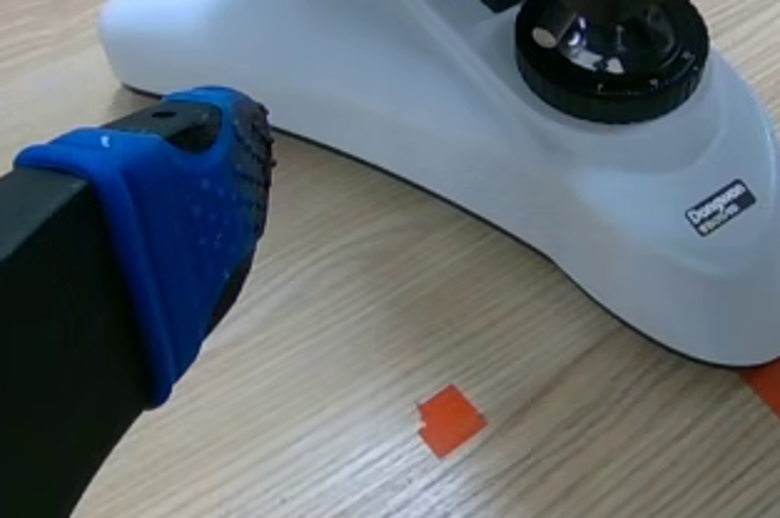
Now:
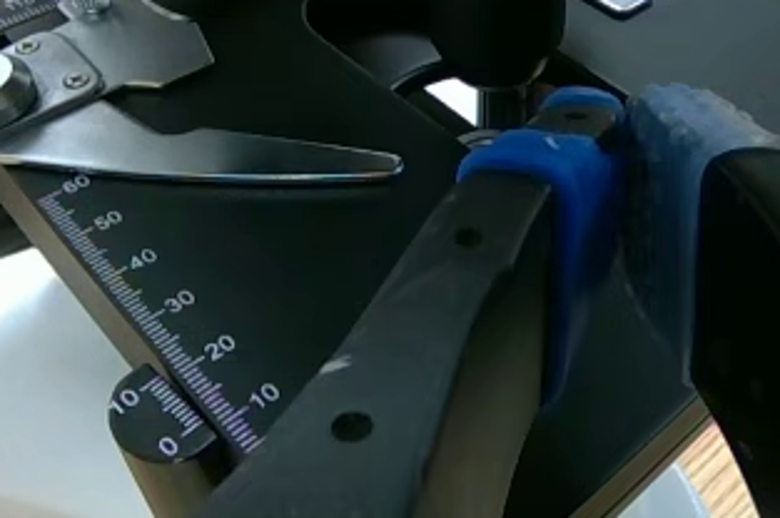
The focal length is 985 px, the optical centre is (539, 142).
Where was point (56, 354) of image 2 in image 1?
out of view
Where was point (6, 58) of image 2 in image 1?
out of view
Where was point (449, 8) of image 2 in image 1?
out of view
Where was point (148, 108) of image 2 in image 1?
out of view
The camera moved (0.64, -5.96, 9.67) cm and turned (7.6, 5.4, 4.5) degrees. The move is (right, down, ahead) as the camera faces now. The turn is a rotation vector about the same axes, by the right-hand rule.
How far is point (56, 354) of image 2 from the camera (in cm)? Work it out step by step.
In image 1: out of view, so can't triangulate
Depth by eye ≈ 27.3 cm
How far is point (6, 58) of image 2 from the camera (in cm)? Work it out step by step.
In image 1: out of view, so can't triangulate
Depth by eye ≈ 15.7 cm
